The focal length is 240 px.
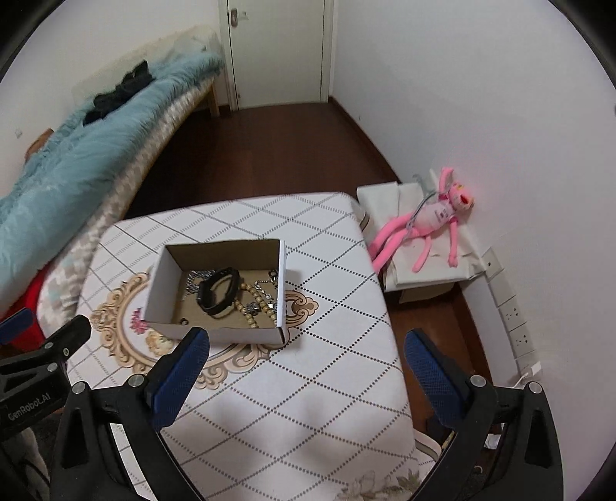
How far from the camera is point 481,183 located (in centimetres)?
55.6

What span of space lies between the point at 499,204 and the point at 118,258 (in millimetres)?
950

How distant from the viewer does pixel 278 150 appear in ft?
4.447

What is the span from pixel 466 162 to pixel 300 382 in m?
0.785

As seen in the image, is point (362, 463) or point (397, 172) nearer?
point (362, 463)

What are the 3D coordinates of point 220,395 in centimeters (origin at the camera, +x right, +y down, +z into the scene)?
(-10.8, 16.8, 25.2)

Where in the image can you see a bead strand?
[259,300]

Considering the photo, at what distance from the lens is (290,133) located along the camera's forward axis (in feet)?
4.912

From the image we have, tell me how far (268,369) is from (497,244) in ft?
2.268

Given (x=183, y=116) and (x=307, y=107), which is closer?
(x=183, y=116)

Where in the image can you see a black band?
[216,293]

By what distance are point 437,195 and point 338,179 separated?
0.624m

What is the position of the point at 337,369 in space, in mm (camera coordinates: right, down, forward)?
(40, 135, 276)

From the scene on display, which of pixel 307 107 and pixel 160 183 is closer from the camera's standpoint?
pixel 160 183

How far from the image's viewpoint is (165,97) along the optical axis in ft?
2.502

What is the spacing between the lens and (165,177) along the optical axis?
48.30 inches

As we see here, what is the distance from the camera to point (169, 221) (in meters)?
0.414

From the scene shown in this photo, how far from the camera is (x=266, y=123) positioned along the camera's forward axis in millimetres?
1603

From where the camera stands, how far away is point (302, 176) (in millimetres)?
1201
